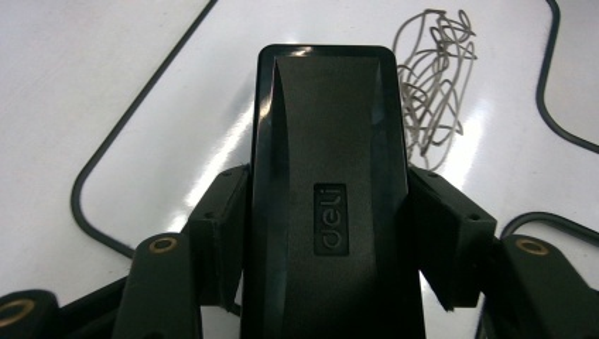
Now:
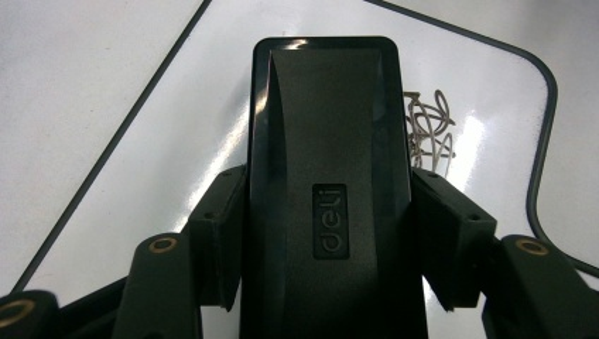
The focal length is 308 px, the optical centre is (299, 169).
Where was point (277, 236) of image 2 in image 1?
moved
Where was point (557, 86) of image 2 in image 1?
[560, 14]
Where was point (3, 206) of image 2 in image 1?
[88, 85]
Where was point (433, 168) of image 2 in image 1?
[458, 69]
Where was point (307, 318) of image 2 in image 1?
moved
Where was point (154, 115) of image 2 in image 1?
[221, 18]
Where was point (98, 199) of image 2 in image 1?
[173, 80]
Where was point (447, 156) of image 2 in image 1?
[469, 60]
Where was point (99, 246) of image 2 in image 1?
[174, 115]
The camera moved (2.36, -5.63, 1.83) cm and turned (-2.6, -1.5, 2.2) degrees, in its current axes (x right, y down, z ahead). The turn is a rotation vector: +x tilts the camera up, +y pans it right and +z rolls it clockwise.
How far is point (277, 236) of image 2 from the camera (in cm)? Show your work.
Same point in image 1: it moved, so can't triangulate
Depth by eye: about 7.7 cm
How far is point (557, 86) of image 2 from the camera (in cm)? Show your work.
Same point in image 1: (560, 14)
Lens distortion: small
Corrected for the turn = (560, 14) rotated by (2.6, 1.5, -2.2) degrees = (574, -18)
Disparity in y = -18 - 86 = -104 px
Pixels from centre = -18 - 169 = -187 px
Depth = (focal length * move down - pixels from centre * move ahead) / disparity = (308 * (-5.63) - (-187) * 1.83) / (-104) = (-1734.04 - (-342.21)) / (-104) = -1391.83 / (-104) = 13.4 cm
